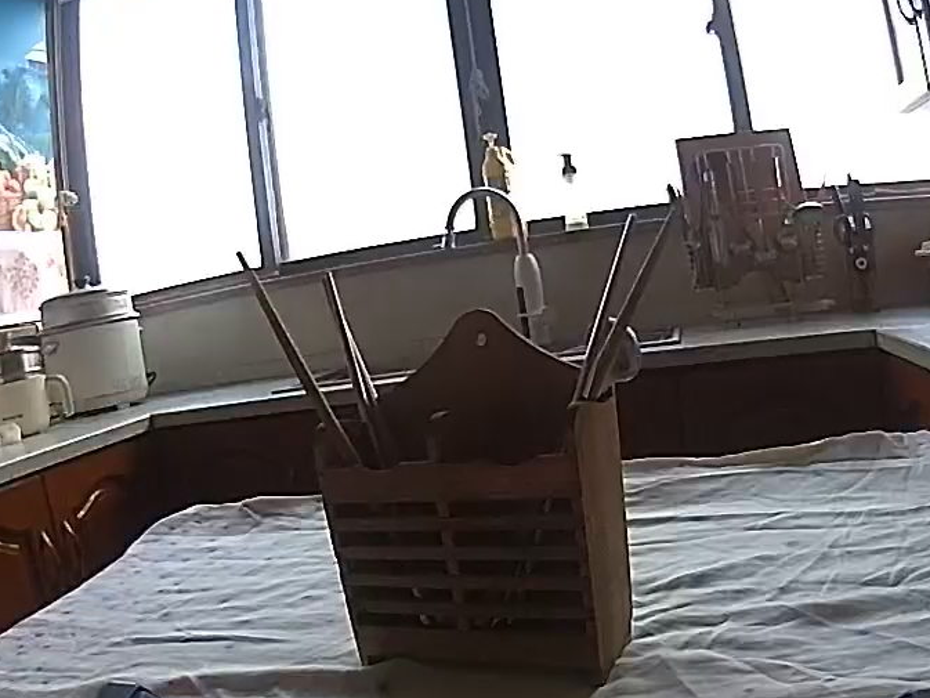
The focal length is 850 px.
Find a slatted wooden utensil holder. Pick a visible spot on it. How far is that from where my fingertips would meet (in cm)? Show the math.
Where the fingertips would meet: pixel (526, 677), depth ≈ 12.9 cm
Slatted wooden utensil holder: pixel (466, 564), depth ≈ 42.3 cm
Ahead = object depth − fingertip depth = 42.3 − 12.9 = 29.4 cm
Right of the fingertips ≈ -2.7 cm
Down from the fingertips ≈ 2.4 cm
Distance = √(ahead² + right² + down²) = √(29.4² + (-2.7)² + 2.4²) = 29.6 cm
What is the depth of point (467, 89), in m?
2.127
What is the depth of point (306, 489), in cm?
161.5
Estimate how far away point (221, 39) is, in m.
2.235
